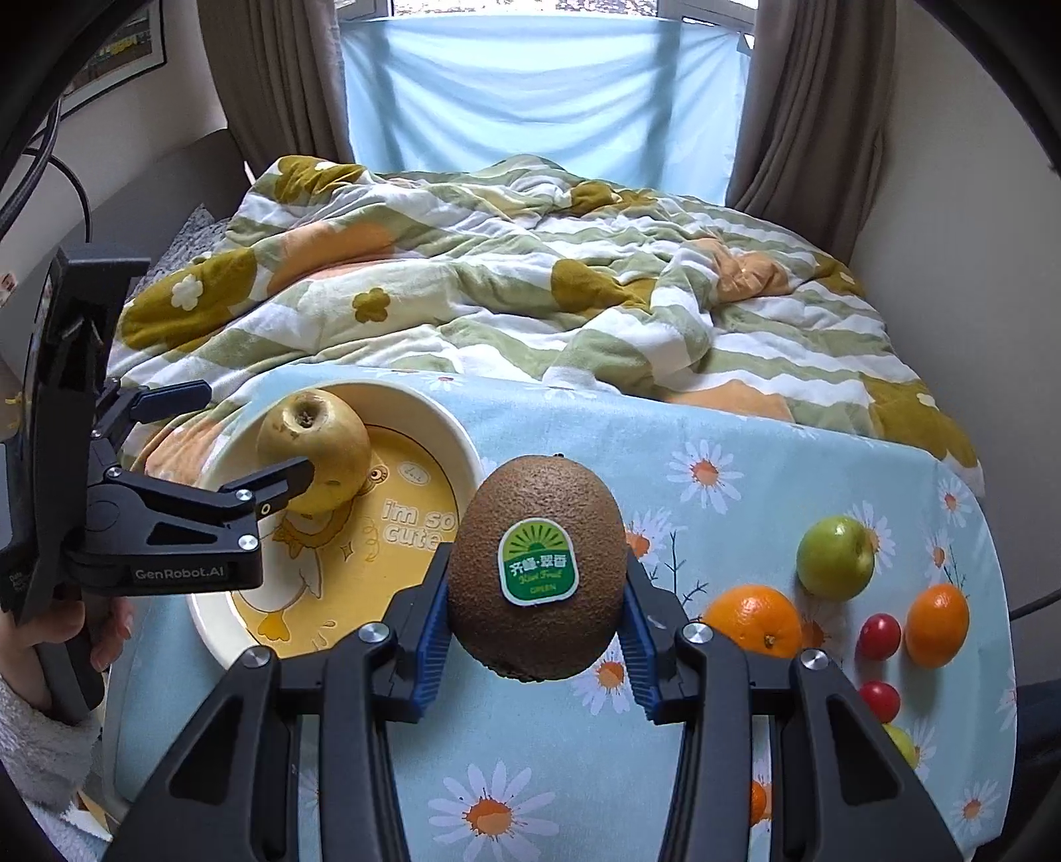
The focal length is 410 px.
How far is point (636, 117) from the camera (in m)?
0.938
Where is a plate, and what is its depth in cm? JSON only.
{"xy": [333, 573], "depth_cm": 20.7}
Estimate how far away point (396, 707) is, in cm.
6.1
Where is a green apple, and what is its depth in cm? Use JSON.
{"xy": [834, 557], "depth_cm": 17.2}
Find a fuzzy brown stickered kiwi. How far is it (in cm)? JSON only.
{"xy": [539, 546], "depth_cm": 9.3}
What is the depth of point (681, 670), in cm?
6.8
